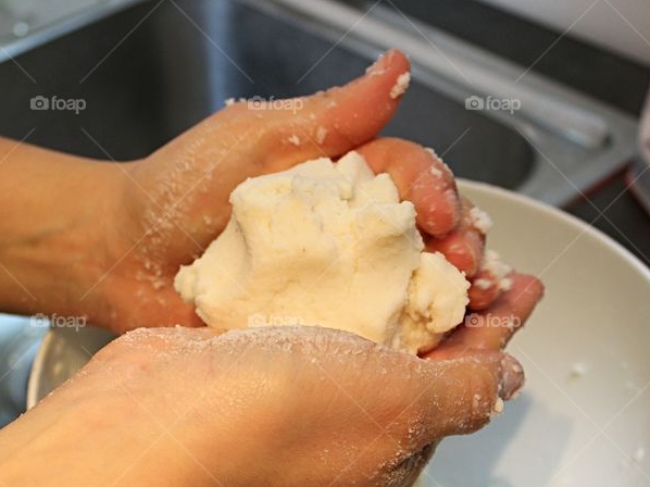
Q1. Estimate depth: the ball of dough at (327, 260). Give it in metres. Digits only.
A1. 0.510

